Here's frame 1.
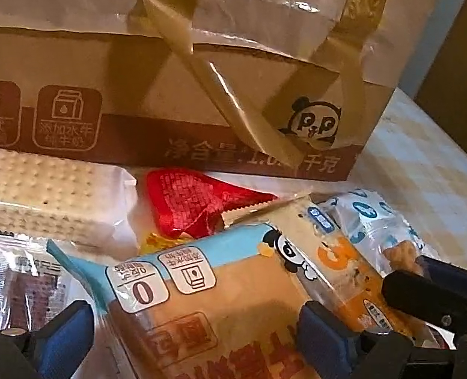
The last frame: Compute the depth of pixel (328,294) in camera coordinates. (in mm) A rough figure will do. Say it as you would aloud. one hundred ninety-eight millimetres
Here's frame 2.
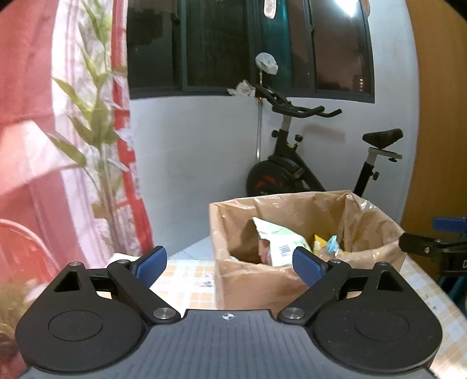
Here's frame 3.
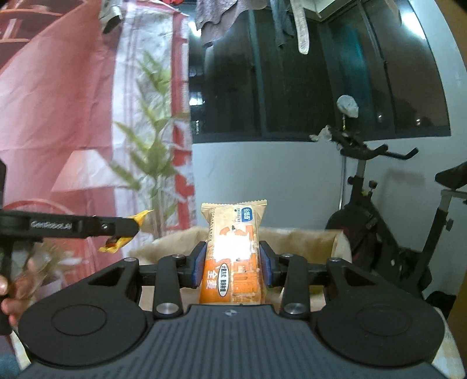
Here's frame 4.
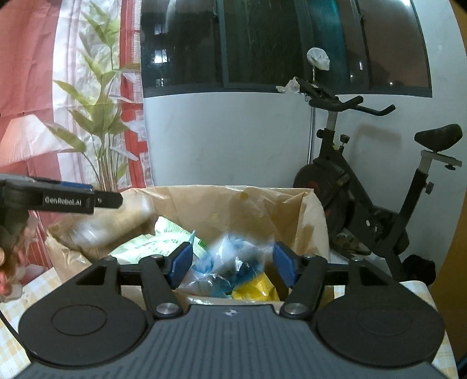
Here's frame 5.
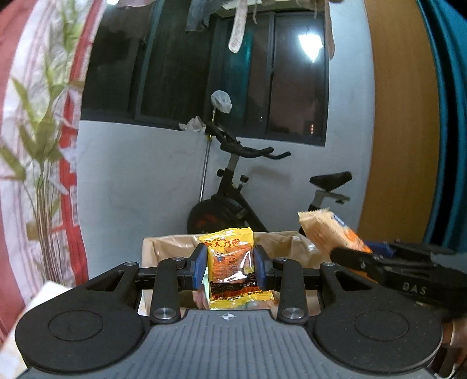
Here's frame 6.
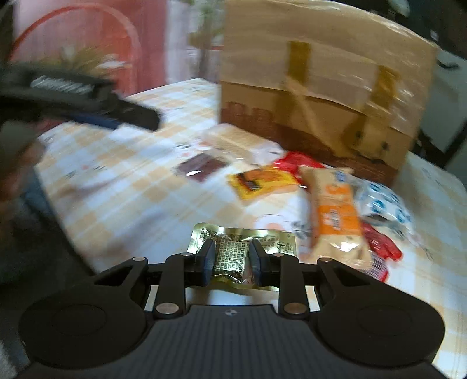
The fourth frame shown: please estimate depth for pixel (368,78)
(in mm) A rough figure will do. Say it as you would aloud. one thousand seventy-six millimetres
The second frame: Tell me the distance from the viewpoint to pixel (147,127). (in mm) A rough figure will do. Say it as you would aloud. one thousand thirty-five millimetres
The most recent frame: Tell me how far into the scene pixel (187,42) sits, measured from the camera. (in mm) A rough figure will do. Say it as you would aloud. six hundred eleven millimetres
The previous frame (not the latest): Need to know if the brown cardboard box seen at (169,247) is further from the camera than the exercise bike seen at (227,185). no
